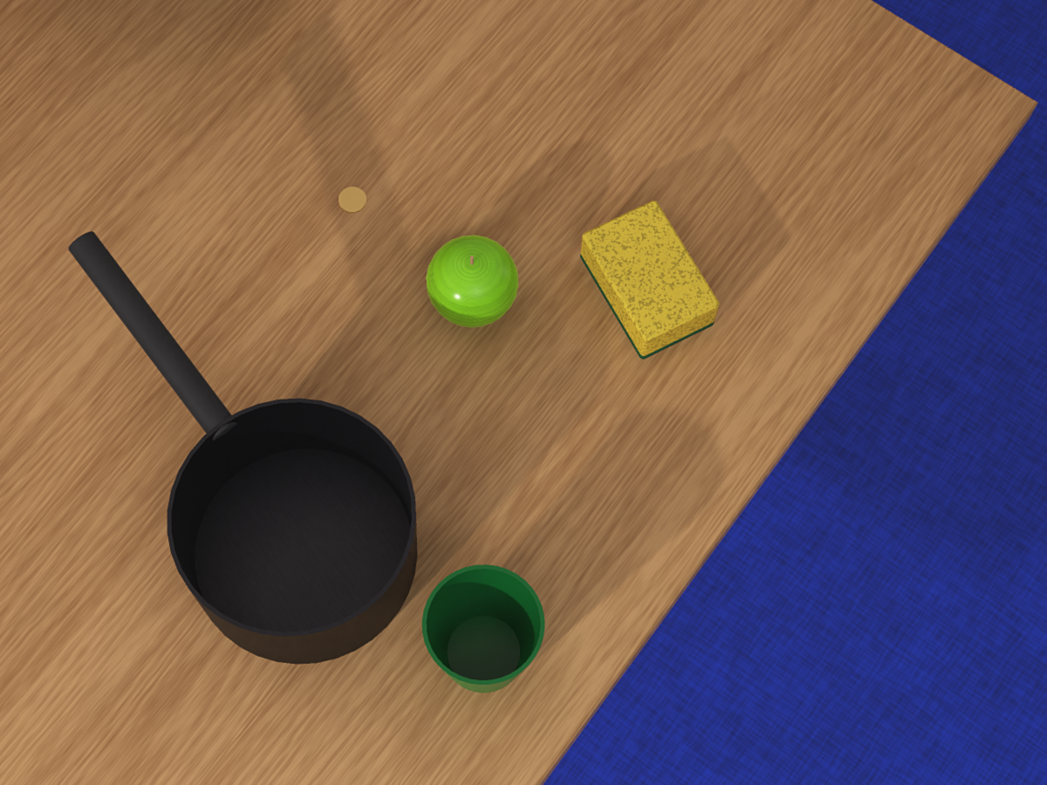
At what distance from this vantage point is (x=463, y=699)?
1.315 m

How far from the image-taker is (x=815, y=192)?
4.805 ft

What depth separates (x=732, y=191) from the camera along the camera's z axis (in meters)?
1.464

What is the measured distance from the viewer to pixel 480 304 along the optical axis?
1.368 metres

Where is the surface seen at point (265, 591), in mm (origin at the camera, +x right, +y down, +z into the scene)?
(-186, 144, 1336)

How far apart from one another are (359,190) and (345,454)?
0.221 meters

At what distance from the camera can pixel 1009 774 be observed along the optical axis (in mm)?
2070

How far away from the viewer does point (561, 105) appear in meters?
1.489

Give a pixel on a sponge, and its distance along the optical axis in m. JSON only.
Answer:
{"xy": [648, 279], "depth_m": 1.391}

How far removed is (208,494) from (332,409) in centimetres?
12.6

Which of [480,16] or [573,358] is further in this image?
[480,16]

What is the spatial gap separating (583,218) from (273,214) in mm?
243

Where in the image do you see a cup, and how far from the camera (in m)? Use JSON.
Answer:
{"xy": [483, 626], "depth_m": 1.330}

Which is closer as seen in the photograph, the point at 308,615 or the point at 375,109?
the point at 308,615

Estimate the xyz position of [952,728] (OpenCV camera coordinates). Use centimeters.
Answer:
(48.4, 38.0, 208.8)

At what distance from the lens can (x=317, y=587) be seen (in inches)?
52.67

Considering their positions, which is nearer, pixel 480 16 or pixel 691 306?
pixel 691 306

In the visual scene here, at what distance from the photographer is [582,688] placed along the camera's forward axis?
1319 millimetres

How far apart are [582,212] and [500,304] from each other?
4.98 inches
